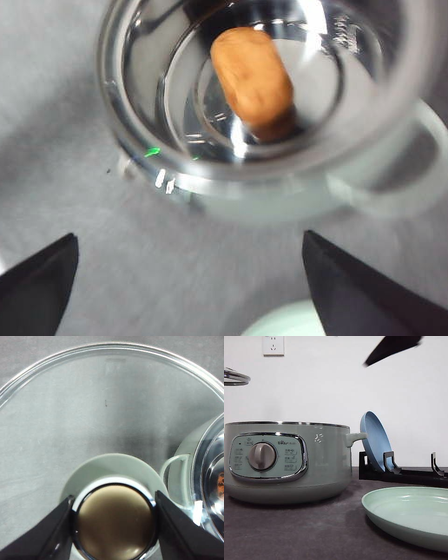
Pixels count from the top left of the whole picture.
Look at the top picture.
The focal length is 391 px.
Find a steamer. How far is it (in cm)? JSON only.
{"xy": [157, 109], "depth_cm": 33.1}
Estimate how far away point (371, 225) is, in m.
0.327
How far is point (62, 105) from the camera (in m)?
0.478
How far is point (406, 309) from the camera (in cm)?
8.0
